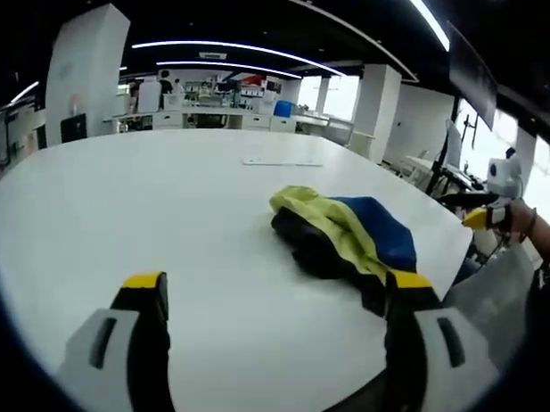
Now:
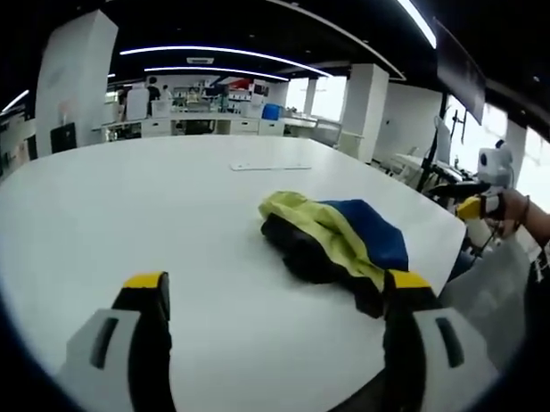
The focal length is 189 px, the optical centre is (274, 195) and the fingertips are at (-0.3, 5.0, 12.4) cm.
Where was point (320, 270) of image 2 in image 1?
[329, 265]
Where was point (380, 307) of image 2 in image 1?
[383, 306]
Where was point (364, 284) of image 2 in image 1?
[371, 282]
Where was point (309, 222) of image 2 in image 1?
[320, 217]
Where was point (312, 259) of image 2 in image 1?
[322, 253]
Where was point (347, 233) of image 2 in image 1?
[356, 230]
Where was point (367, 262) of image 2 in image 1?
[375, 260]
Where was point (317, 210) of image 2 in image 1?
[328, 205]
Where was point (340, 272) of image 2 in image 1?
[348, 268]
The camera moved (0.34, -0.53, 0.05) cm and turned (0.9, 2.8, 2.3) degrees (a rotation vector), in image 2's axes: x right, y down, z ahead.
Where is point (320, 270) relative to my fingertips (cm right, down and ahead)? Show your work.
Match in image 1: (329, 265)
Lens distortion: small
Without the rotation = (329, 265) rotated by (-0.9, -2.8, -2.3) degrees = (322, 265)
Parallax in y = 265 − 270 = -5 px, too small to triangulate
Depth ≈ 23.6 cm
Right of the camera ≈ 6.3 cm
Down from the camera ≈ 10.2 cm
From the fingertips = (right, down, depth) − fingertips = (6.3, 10.2, 23.6) − (-0.3, 5.0, 12.4) = (6.6, 5.2, 11.2) cm
If I closed now, would that point be between the fingertips? no
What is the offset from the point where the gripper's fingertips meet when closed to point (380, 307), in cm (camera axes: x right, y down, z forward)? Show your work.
Match in image 1: (383, 306)
Lens distortion: too large to triangulate
Depth ≈ 18.7 cm
Right of the camera ≈ 14.0 cm
Down from the camera ≈ 14.8 cm
From the fingertips = (right, down, depth) − fingertips = (14.0, 14.8, 18.7) − (-0.3, 5.0, 12.4) = (14.3, 9.8, 6.3) cm
If I closed now, would that point be between the fingertips? no
